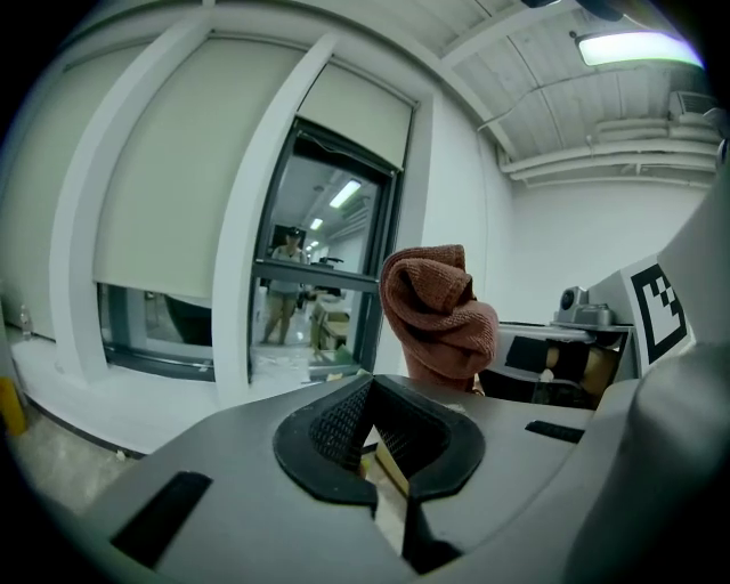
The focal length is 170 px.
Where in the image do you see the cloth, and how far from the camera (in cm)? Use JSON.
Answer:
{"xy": [439, 313], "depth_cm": 7.9}

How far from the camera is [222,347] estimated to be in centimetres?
48.2

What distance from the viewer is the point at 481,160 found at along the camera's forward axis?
115.6cm

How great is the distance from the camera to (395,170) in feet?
3.362

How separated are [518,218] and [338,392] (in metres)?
2.432

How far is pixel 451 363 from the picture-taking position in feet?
0.258

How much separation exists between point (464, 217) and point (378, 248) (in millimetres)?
644

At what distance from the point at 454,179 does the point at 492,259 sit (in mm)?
761

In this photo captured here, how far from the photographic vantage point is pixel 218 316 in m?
0.468

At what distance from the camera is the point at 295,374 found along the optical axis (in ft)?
2.957

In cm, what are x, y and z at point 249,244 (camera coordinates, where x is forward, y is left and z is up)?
(55.5, 44.0, 17.4)

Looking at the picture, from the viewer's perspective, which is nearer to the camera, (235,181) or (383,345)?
(235,181)

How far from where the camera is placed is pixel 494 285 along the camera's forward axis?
1.366 meters

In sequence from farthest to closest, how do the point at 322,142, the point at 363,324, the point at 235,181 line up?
the point at 363,324 → the point at 322,142 → the point at 235,181

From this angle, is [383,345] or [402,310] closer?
[402,310]

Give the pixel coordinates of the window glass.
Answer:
[305, 311]

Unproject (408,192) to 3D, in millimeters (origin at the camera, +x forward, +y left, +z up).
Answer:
(1002, -260, 636)

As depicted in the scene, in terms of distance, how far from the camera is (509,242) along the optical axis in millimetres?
1490

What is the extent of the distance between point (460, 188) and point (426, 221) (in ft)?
1.540
